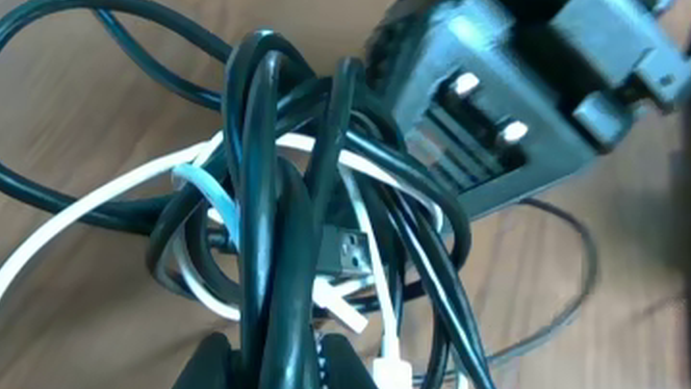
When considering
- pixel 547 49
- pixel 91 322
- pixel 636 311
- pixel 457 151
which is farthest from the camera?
pixel 636 311

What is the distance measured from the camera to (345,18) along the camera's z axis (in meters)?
0.560

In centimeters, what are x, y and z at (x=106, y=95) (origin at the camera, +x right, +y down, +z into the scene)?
(-18.8, -7.8, 47.1)

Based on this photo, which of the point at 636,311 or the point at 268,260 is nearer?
the point at 268,260

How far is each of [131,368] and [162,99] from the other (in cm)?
21.2

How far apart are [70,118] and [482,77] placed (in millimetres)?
365

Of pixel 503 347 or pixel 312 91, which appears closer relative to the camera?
pixel 312 91

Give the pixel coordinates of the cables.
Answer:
(270,187)

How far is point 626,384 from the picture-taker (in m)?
0.407

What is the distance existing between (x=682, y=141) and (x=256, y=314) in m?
0.533

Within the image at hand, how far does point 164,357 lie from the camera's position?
36.7 cm

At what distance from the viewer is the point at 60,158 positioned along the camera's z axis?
431mm

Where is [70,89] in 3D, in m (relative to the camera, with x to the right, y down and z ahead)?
(-0.217, -0.082, 0.467)

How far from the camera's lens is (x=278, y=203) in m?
0.092

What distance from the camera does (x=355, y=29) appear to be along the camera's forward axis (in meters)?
0.553

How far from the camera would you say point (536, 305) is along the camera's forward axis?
42.8 cm

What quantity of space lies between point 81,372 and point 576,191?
0.366 m

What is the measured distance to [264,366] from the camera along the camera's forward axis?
8.2 cm
